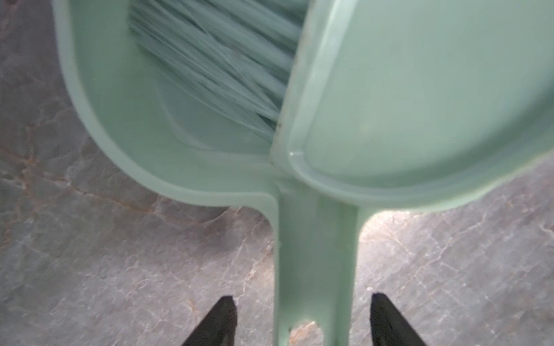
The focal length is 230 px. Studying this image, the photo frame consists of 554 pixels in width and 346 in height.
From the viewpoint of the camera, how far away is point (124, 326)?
0.429 feet

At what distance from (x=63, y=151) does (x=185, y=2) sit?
7.5 centimetres

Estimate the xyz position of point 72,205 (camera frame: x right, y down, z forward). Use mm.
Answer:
(-89, 14, 109)

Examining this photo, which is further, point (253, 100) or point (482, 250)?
point (482, 250)

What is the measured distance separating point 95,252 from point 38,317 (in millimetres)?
52

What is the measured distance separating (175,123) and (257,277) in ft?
0.263

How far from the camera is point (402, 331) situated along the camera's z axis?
66 mm

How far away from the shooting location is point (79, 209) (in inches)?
4.32

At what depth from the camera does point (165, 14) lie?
0.090 metres

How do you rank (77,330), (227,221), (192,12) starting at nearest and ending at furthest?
1. (192,12)
2. (227,221)
3. (77,330)

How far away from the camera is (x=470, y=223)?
0.110 meters

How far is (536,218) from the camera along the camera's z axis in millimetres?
108

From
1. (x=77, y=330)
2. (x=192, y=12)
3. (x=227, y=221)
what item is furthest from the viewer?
(x=77, y=330)

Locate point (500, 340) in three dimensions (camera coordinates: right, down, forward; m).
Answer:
(0.151, 0.106, 0.136)

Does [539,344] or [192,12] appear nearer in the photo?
[192,12]

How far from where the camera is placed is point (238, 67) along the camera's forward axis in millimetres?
90

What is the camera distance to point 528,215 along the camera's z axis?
0.354ft

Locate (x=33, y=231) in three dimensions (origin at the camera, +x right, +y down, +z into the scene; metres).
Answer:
(-0.109, 0.025, 0.113)

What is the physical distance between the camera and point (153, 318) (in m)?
0.129

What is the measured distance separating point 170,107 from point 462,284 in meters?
0.176

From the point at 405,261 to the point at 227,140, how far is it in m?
0.109

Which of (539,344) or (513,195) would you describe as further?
(539,344)

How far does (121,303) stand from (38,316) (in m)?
0.042
